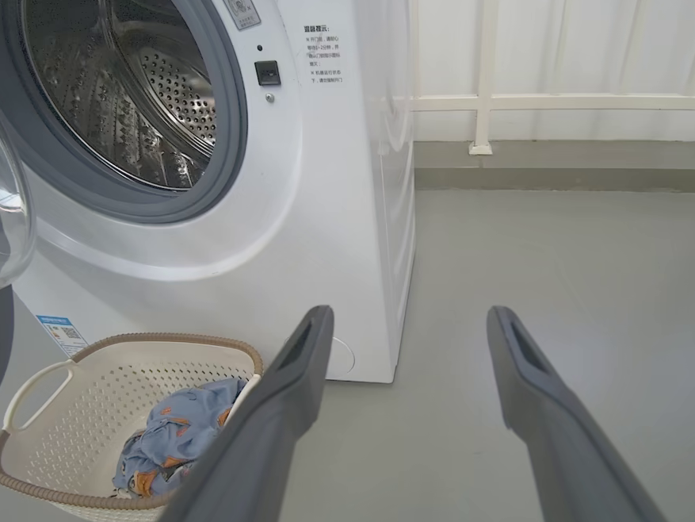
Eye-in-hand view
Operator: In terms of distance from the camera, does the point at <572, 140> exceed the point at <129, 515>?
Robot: Yes.
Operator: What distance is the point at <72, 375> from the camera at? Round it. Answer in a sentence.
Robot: The camera depth at the point at <72, 375> is 54 centimetres.
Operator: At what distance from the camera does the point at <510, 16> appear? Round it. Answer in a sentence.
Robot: Along the camera's viewing axis, the point at <510, 16> is 92 centimetres out.
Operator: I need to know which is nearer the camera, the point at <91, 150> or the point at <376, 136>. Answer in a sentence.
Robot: Comparing the point at <91, 150> with the point at <376, 136>, the nearer to the camera is the point at <376, 136>.
